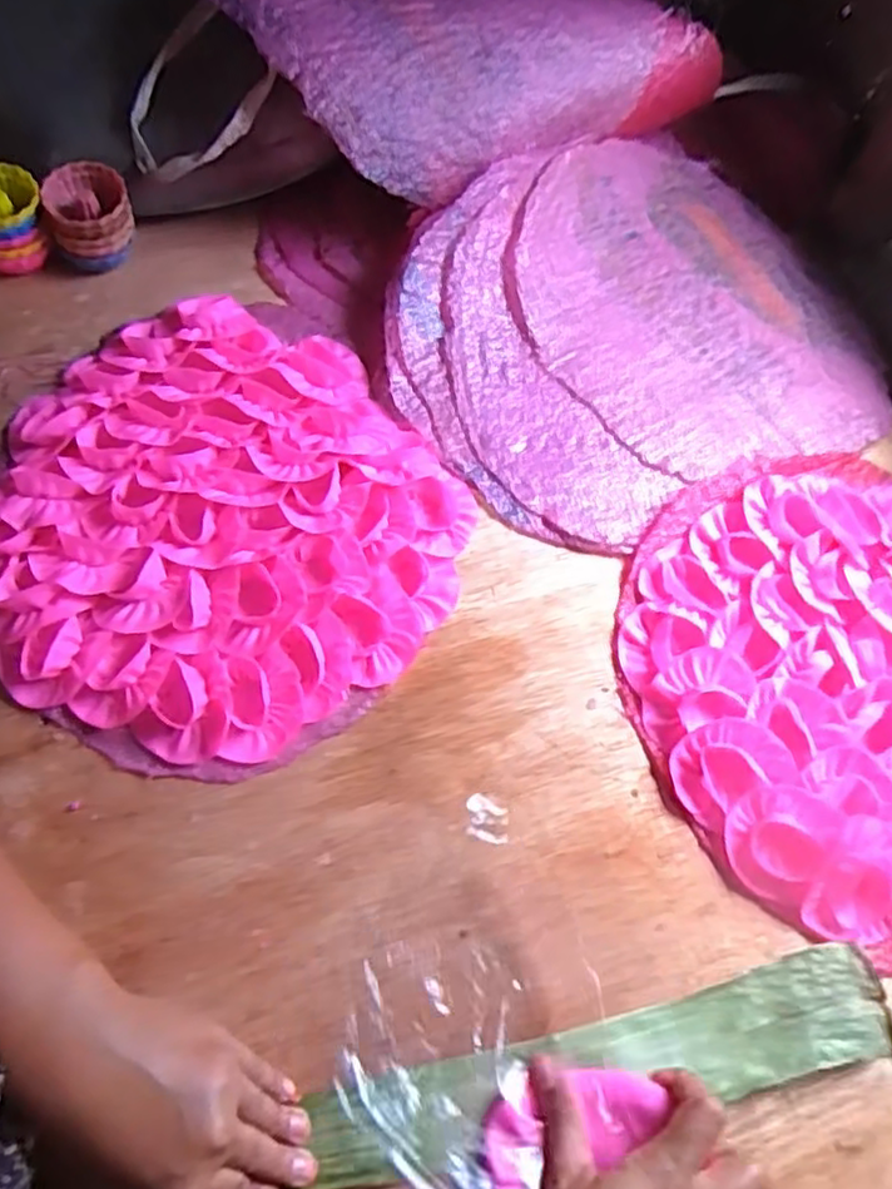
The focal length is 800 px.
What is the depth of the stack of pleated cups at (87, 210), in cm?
65.2
